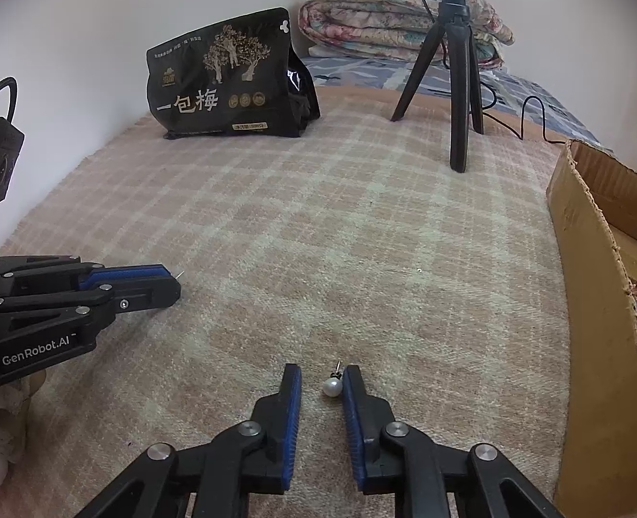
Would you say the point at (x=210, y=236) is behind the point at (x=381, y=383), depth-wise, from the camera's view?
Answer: Yep
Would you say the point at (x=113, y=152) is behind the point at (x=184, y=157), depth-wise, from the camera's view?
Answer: Yep
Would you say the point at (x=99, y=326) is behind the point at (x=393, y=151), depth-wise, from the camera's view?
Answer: Nope
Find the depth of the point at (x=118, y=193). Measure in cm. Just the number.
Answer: 27.0
